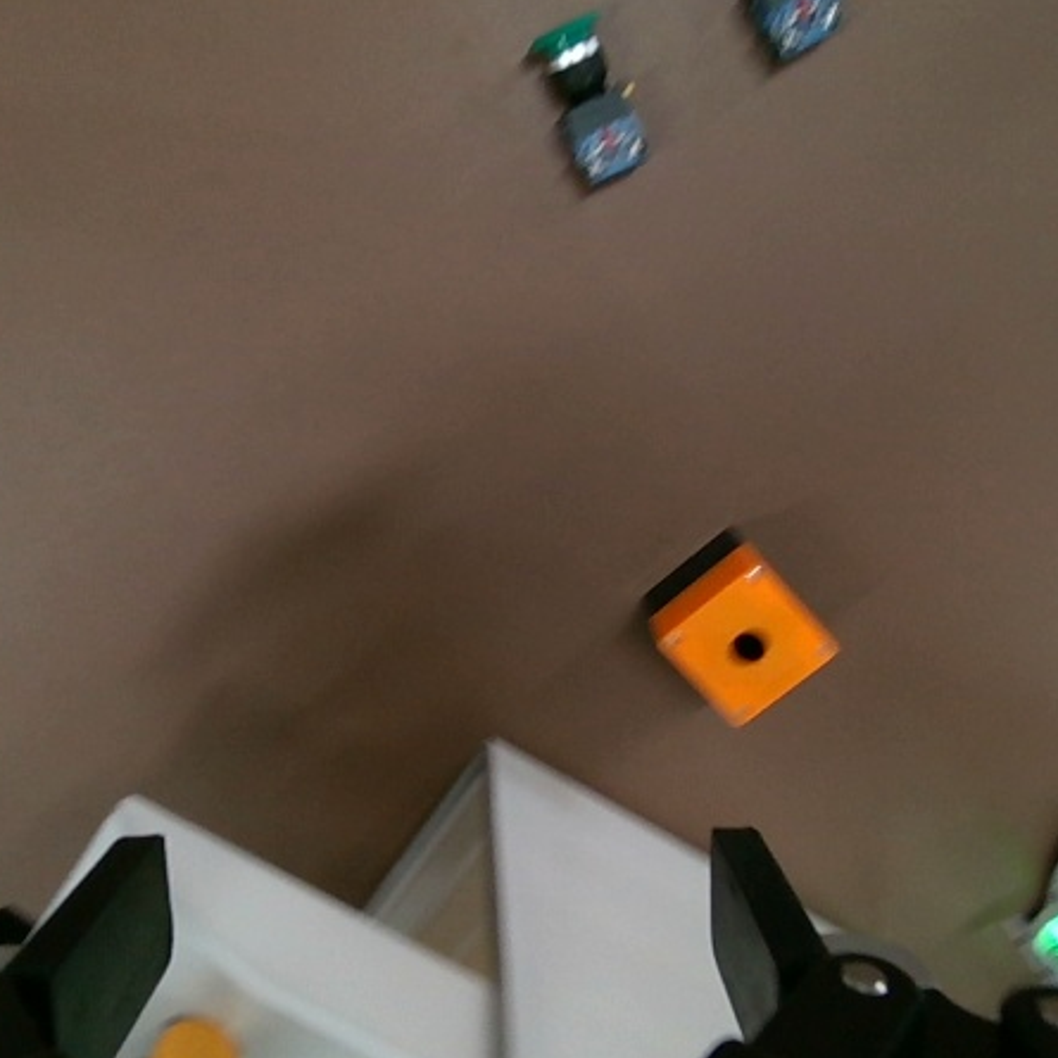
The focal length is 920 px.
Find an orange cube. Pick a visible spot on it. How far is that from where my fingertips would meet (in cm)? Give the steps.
Where the fingertips would meet: pixel (441, 847), depth ≈ 16.4 cm
Orange cube: pixel (731, 626), depth ≈ 52.8 cm
Ahead = object depth − fingertip depth = 52.8 − 16.4 = 36.4 cm
Right of the fingertips ≈ 14.2 cm
Down from the fingertips ≈ 0.6 cm
Straight-line distance = √(ahead² + right² + down²) = √(36.4² + 14.2² + 0.6²) = 39.1 cm
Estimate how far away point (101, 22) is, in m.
0.478
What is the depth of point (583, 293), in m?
0.528
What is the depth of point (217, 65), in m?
0.486
